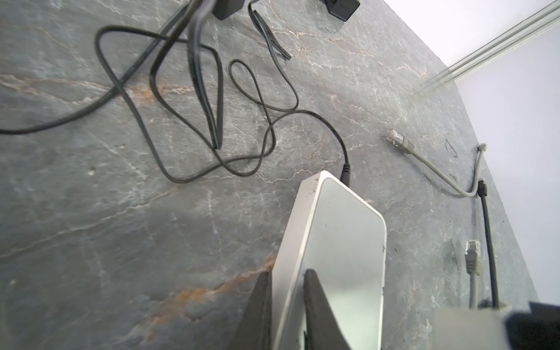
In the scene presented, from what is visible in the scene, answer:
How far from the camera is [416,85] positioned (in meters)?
0.357

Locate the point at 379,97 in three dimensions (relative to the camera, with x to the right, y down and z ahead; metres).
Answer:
(0.124, -0.091, 0.257)

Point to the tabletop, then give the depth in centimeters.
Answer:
(90, 212), 8.0 centimeters

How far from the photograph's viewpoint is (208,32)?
13.8 cm

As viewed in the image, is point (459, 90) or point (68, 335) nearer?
point (68, 335)

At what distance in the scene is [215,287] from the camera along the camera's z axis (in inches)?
3.78

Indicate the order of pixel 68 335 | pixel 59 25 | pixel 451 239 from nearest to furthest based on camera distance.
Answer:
pixel 68 335
pixel 59 25
pixel 451 239

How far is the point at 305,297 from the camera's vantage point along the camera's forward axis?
80 mm

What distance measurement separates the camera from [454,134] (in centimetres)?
40.1

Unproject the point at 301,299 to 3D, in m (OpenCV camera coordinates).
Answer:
(0.008, 0.053, 0.088)

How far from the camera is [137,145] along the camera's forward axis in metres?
0.096

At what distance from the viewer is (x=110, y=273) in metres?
0.078

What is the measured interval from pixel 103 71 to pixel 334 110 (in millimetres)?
169

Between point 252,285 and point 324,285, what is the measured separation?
0.038 meters

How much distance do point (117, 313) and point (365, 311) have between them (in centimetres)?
11.7

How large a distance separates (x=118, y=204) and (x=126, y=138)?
30mm

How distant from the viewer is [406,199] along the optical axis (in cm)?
21.8

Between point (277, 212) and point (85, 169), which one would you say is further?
point (277, 212)
